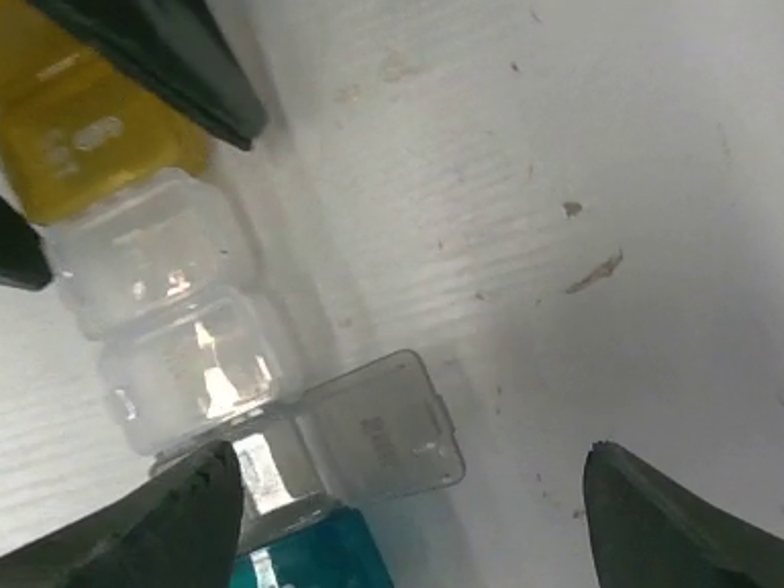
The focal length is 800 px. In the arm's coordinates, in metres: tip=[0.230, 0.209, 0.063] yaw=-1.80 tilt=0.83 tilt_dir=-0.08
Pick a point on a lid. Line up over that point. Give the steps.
Lid: at (374, 425)
Spot straight below the gripper: (430, 441)
Gap right in the picture: about -0.013 m
Gap up in the picture: about 0.003 m
Picture right, in the arm's axes = (cos(yaw), sin(yaw)) = (cos(-1.80), sin(-1.80)) = (-0.227, -0.974)
Picture up, in the arm's axes = (-sin(yaw), cos(yaw)) = (0.974, -0.227)
Move = gap right * picture right + gap up * picture up = -0.013 * (-0.227, -0.974) + 0.003 * (0.974, -0.227) = (0.006, 0.012) m
Goal = tip + move = (0.230, 0.209) + (0.006, 0.012) = (0.236, 0.221) m
Length of the move = sqrt(0.006^2 + 0.012^2) = 0.013 m
Lined up already (within 0.02 m)? 0.013 < 0.02, so yes
